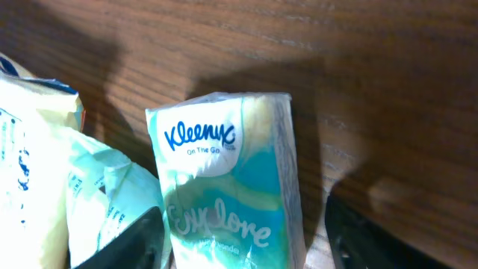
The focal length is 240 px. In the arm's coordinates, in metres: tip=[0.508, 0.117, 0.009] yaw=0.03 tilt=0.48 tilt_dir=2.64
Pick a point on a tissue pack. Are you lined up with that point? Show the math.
Tissue pack: pixel (231, 179)
Where the gripper would land: (236, 222)
Offset right in the image ≈ 0.004 m
Offset up in the image ≈ 0.023 m
Image right, in the arm's axes = (cos(yaw), sin(yaw)) = (cos(0.03), sin(0.03)) = (1.000, 0.030)
Image up, in the arm's axes = (-sin(yaw), cos(yaw)) = (-0.030, 1.000)
Move = offset right × image right + offset up × image up = 0.004 × (1.000, 0.030) + 0.023 × (-0.030, 1.000) = (0.003, 0.023) m
Target = tip + move = (0.508, 0.117) + (0.003, 0.023) = (0.511, 0.140) m
Length of the move = √(0.003² + 0.023²) = 0.023 m
Lined up (within 0.02 m)? 0.023 ≥ 0.02, so no
